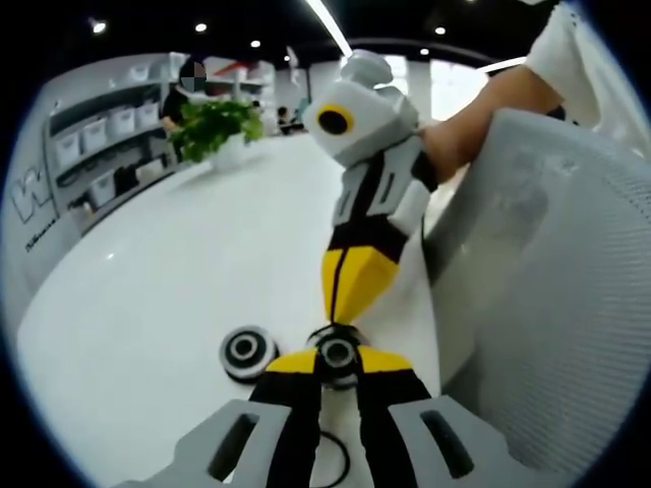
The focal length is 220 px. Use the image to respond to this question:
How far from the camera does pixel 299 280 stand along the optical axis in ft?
0.69

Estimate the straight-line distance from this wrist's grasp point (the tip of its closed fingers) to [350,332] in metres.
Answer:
0.02

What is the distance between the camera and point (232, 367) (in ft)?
0.38

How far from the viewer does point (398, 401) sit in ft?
0.20

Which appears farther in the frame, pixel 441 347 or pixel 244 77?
pixel 244 77

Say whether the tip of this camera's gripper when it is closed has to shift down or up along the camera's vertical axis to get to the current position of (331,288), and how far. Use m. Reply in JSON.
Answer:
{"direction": "up", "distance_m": 0.035}

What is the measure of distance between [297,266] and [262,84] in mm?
4245

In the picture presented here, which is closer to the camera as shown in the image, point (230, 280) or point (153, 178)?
point (230, 280)

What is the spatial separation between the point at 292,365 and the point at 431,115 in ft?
17.18

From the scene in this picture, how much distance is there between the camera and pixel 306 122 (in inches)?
5.67

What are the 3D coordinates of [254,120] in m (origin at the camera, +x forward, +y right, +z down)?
(0.643, -0.280, -0.468)

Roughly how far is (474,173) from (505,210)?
0.07 m

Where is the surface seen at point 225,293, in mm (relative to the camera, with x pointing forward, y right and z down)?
(199, -110, 44)

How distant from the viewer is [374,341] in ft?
0.49

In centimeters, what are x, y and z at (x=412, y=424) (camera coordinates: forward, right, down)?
(4.4, 2.3, 5.1)

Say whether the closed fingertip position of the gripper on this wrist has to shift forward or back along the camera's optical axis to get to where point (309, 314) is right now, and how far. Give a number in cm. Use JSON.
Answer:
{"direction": "forward", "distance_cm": 6.0}

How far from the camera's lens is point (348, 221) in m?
0.15

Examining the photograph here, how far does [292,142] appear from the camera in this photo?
1.13 meters

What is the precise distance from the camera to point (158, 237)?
0.32m

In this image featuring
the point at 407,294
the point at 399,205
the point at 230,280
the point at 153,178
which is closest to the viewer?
the point at 399,205

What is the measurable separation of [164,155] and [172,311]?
2.85m

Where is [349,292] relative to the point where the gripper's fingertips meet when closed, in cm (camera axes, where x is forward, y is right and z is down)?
(0.1, 0.6, -3.5)

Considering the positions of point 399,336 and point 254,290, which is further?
point 254,290

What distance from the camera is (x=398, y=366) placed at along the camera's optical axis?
0.08 metres

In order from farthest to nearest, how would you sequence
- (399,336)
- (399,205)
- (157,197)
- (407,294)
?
(157,197) > (407,294) > (399,336) > (399,205)

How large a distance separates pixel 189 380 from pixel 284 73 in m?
5.32
